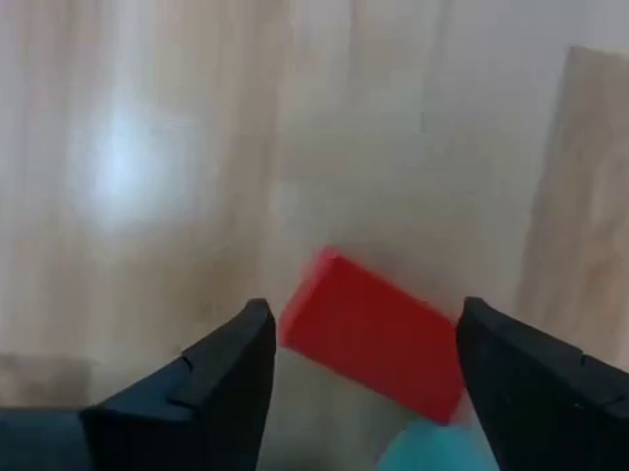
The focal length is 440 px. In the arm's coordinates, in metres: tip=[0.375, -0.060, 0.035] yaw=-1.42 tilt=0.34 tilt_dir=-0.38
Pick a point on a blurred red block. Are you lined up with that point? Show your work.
Blurred red block: at (376, 335)
Going straight down, the gripper lands at: (352, 312)
Gap right in the picture ≈ 0.007 m
Gap up in the picture ≈ -0.007 m
Picture right, in the arm's axes = (cos(yaw), sin(yaw)) = (cos(-1.42), sin(-1.42)) = (0.150, -0.989)
Picture up, in the arm's axes = (-sin(yaw), cos(yaw)) = (0.989, 0.150)
Move = gap right × picture right + gap up × picture up = 0.007 × (0.150, -0.989) + (-0.007) × (0.989, 0.150) = (-0.006, -0.008) m
Goal = tip + move = (0.375, -0.060) + (-0.006, -0.008) = (0.369, -0.068) m
Distance to move = √((-0.006)² + (-0.008)²) = 0.010 m
Lined up (within 0.02 m)? 0.010 < 0.02, so yes
